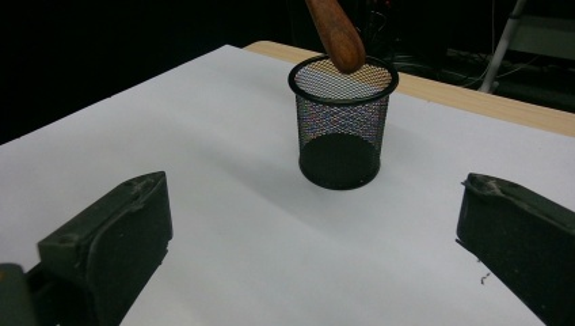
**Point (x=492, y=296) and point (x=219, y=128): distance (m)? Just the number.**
0.315

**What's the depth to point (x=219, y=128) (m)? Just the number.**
0.373

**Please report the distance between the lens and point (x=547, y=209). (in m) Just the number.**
0.062

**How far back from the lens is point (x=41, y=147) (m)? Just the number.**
0.370

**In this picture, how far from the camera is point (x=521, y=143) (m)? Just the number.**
0.303

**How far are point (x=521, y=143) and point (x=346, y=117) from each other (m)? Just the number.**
0.214

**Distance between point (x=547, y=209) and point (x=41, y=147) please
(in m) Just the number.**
0.480

